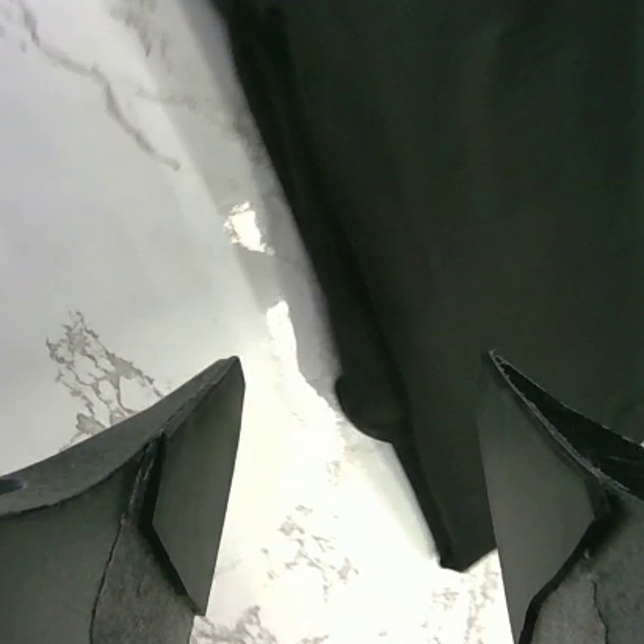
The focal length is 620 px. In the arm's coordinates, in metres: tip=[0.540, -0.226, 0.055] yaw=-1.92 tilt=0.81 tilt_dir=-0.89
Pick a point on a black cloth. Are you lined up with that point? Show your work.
Black cloth: at (522, 119)
Spot straight below the gripper: (289, 331)
Offset right in the picture ~ 0.076 m
Offset up in the picture ~ 0.064 m
Picture right, in the arm's axes = (cos(yaw), sin(yaw)) = (cos(-1.92), sin(-1.92)) = (-0.342, -0.940)
Picture up, in the arm's axes = (-sin(yaw), cos(yaw)) = (0.940, -0.342)
Move = offset right * picture right + offset up * picture up = 0.076 * (-0.342, -0.940) + 0.064 * (0.940, -0.342) = (0.034, -0.093) m
New position = tip + move = (0.540, -0.226) + (0.034, -0.093) = (0.574, -0.319) m
Length of the move = sqrt(0.034**2 + (-0.093)**2) = 0.099 m
Lined up (within 0.02 m)? 0.099 >= 0.02, so no
